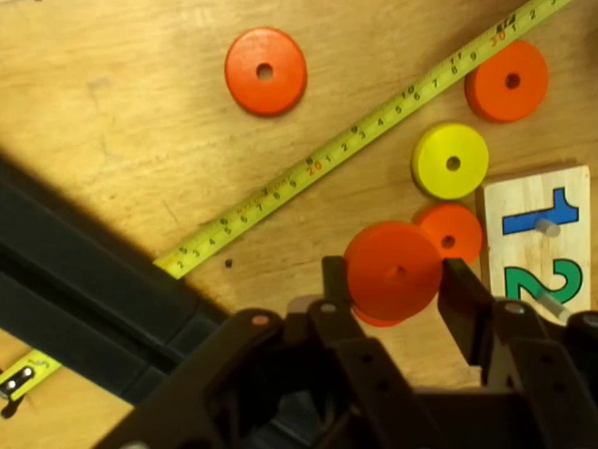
* **the long black bar @ column 35, row 231 camera range:** 203 mm
* **the spot at pixel column 255, row 175 z distance from camera:** 226 mm
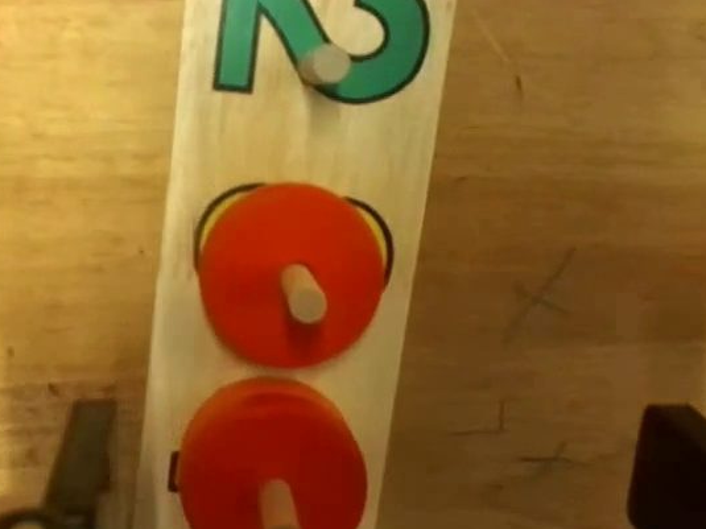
* **the spot at pixel column 408, row 479 camera range:** 228 mm
* **the spot at pixel column 289, row 182 z distance from camera:** 190 mm
